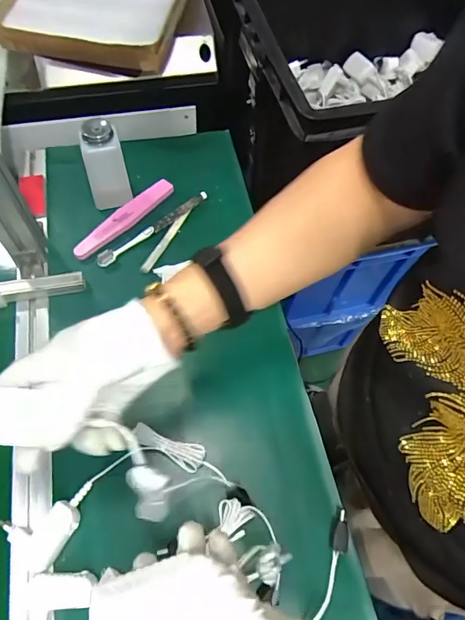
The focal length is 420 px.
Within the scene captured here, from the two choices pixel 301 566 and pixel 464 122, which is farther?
pixel 301 566

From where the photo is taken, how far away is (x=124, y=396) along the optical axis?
0.336 metres

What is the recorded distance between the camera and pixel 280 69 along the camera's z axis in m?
0.494

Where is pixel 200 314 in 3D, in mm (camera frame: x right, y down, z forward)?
(-25, 3, 323)

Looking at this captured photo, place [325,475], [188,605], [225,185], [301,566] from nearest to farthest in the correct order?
1. [188,605]
2. [301,566]
3. [325,475]
4. [225,185]

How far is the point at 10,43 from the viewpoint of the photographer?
2.066ft

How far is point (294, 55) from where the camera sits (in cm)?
78.4

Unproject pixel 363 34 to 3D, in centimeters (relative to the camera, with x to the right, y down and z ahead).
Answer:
(25.4, -53.4, 80.9)

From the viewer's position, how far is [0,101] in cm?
65.1

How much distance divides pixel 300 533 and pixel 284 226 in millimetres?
340

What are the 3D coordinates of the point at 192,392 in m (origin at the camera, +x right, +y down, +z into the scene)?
(-0.051, 0.105, 0.541)

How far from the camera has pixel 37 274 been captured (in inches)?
22.25

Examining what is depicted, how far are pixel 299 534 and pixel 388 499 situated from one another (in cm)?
12.2

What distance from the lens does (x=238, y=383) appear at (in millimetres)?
541

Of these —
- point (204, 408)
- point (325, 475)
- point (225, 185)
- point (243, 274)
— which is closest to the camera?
point (243, 274)

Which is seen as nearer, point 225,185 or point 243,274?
point 243,274

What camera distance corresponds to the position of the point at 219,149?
663mm

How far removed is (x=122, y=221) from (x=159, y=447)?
31.1cm

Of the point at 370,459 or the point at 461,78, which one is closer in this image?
the point at 461,78

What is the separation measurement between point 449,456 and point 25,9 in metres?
0.845

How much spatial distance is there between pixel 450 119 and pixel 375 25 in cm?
72.4

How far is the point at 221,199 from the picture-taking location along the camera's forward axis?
635mm

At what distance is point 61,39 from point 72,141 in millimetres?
177
